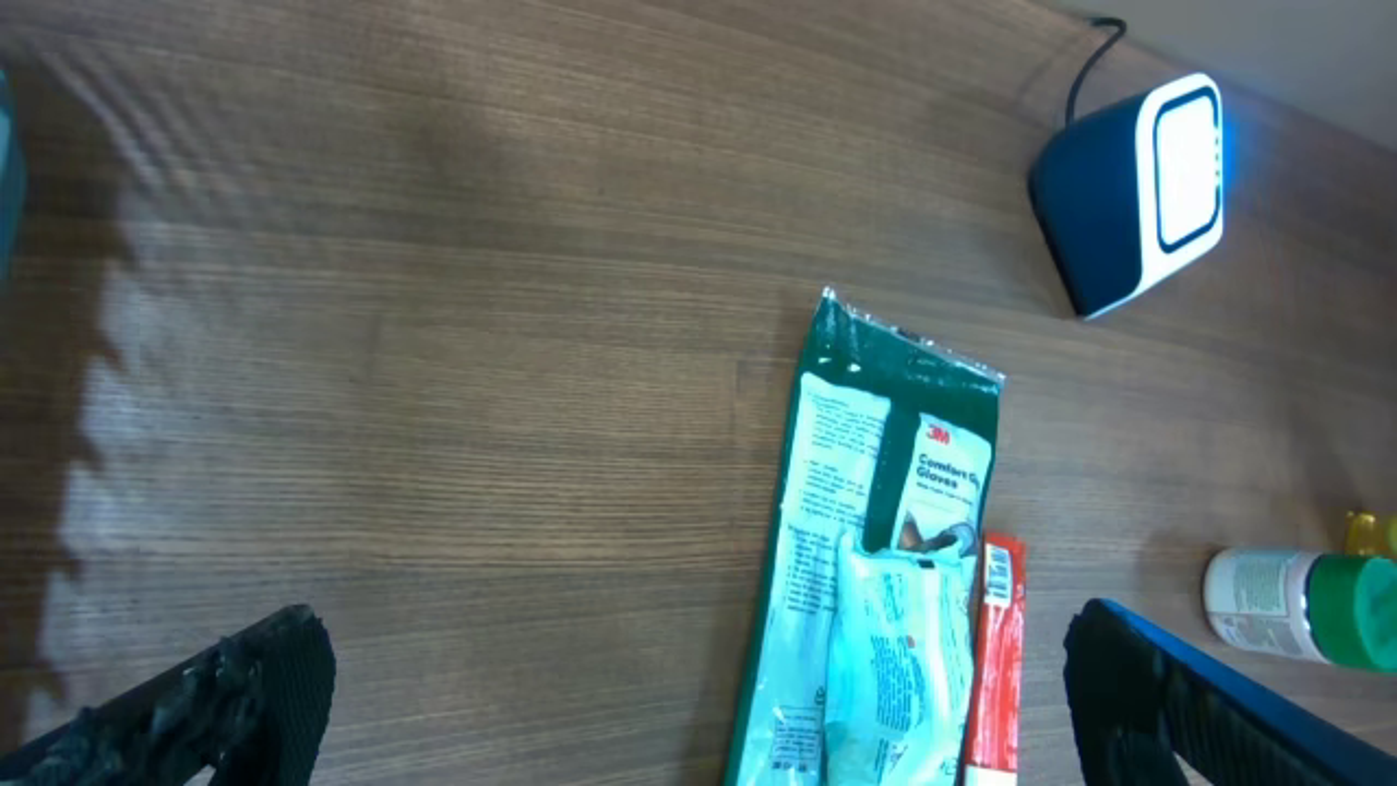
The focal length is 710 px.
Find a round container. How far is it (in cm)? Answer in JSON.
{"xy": [1297, 603], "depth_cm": 42.3}
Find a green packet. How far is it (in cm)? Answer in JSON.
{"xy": [896, 400], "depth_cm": 37.2}
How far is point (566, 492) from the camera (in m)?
0.309
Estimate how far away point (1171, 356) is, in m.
0.495
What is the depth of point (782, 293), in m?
0.370
